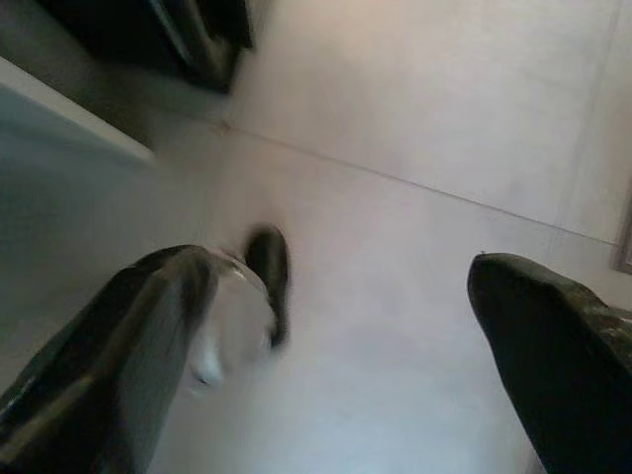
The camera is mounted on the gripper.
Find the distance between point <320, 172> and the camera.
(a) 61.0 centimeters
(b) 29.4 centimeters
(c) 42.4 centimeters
(a)
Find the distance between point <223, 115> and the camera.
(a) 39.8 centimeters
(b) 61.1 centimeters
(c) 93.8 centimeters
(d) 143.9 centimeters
(b)
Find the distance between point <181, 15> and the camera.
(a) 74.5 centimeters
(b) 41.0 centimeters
(b)
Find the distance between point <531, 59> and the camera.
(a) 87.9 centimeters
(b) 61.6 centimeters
(b)
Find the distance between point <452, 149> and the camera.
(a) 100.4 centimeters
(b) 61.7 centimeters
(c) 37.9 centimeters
(b)
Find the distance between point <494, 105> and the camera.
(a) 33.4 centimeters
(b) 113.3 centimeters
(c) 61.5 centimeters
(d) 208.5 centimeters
(c)
